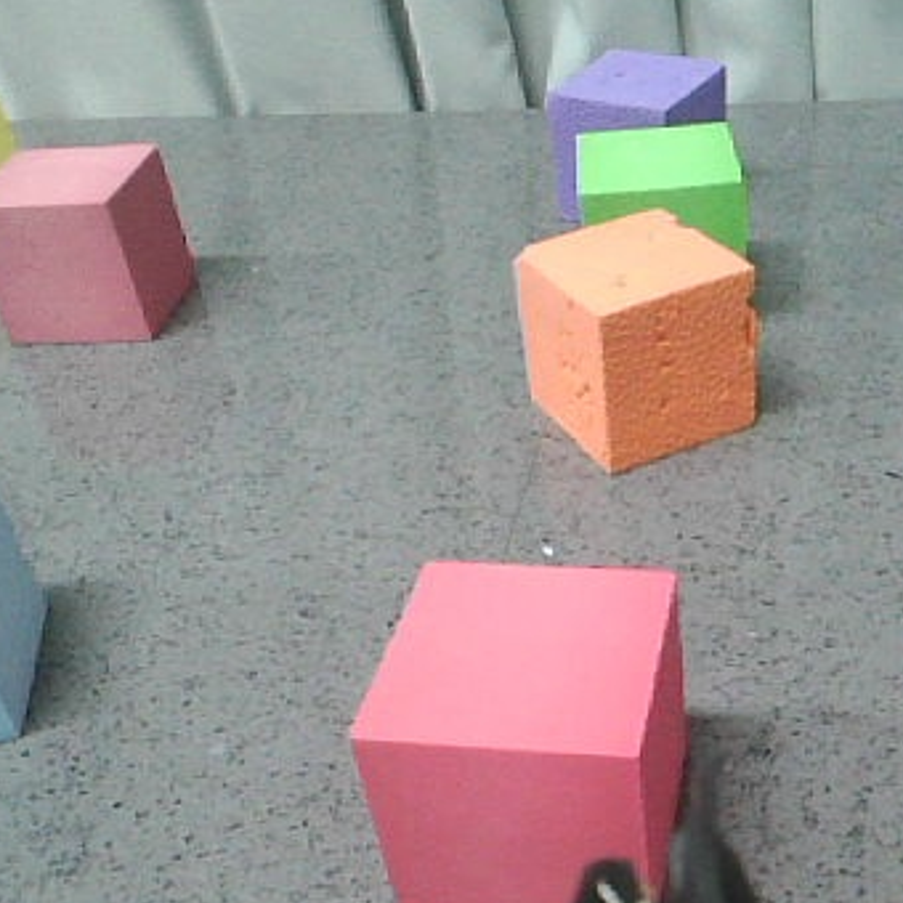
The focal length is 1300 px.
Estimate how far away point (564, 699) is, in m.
0.277
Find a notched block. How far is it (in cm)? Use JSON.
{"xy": [638, 322], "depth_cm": 41.7}
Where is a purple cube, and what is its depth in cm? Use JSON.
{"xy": [628, 91], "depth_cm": 57.0}
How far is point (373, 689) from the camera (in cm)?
28.3
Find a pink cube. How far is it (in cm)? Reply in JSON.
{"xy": [521, 737], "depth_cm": 26.9}
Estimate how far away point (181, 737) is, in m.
0.361
